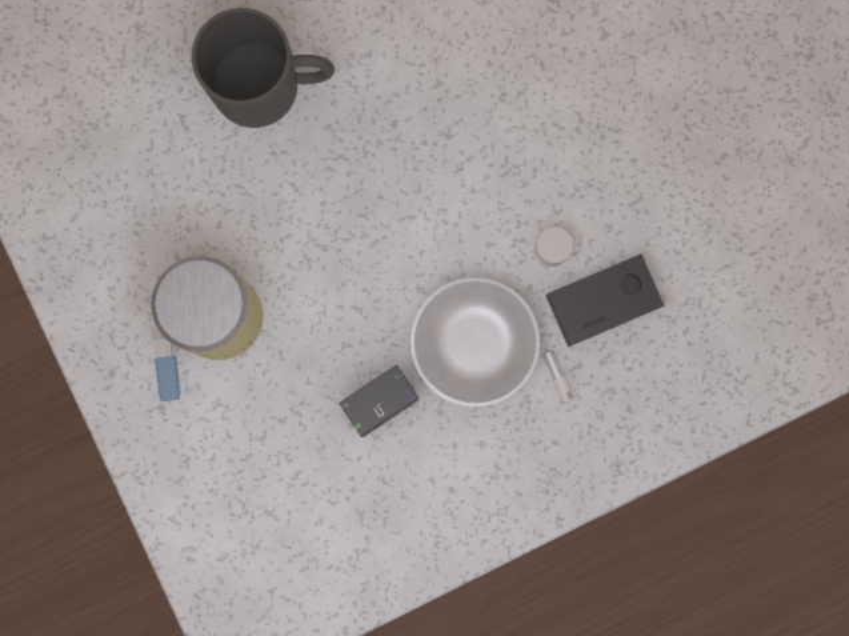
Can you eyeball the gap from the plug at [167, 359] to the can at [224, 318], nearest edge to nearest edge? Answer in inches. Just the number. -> 0.3
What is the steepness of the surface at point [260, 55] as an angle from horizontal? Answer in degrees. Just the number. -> 0
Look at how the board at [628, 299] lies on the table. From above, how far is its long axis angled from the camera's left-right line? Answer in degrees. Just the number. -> 23
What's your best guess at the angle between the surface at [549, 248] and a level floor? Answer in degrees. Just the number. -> 0
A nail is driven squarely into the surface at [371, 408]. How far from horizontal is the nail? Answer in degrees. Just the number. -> 90
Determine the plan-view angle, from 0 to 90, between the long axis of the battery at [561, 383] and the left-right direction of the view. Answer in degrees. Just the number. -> 67
